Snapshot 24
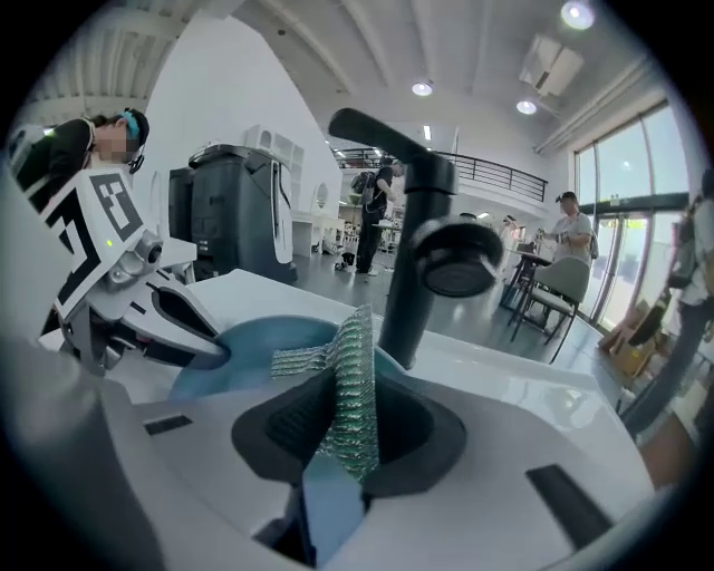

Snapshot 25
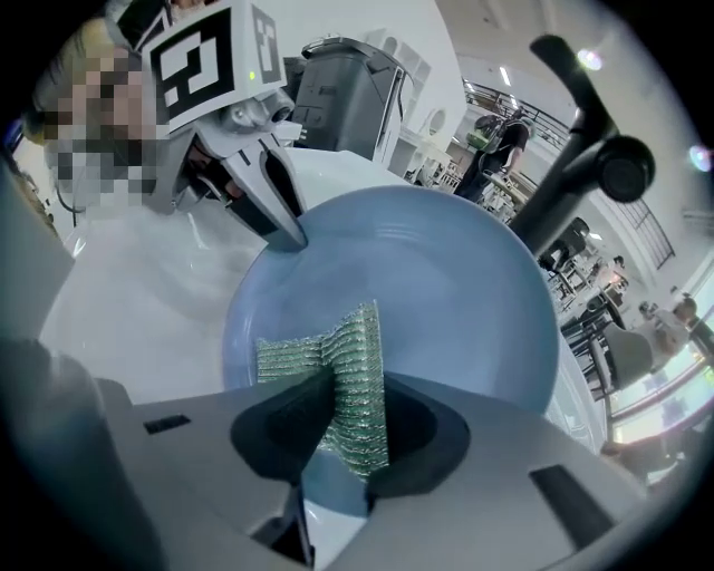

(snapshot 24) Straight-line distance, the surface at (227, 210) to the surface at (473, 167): 6.2 m.
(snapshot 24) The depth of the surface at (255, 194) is 0.9 m.
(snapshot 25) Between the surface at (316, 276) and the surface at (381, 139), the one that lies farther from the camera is the surface at (381, 139).
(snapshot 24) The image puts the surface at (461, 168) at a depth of 3.9 m.
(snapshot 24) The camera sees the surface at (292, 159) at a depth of 2.1 m.
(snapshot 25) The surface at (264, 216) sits 0.1 m from the camera.
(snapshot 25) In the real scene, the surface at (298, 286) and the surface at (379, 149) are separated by 1.2 m, point to point.
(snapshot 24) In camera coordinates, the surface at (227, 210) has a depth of 0.8 m.
